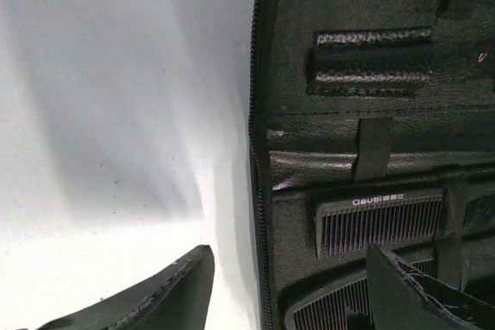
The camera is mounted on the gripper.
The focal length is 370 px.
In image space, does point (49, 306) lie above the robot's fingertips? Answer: no
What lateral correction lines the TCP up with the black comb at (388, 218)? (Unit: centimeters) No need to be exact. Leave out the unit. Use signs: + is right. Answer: 5
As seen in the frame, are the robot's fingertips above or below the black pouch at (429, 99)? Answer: below
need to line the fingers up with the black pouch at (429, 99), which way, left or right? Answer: right
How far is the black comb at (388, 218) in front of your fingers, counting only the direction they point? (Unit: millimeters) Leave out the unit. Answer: 36
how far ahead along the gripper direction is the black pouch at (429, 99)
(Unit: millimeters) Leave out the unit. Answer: 69
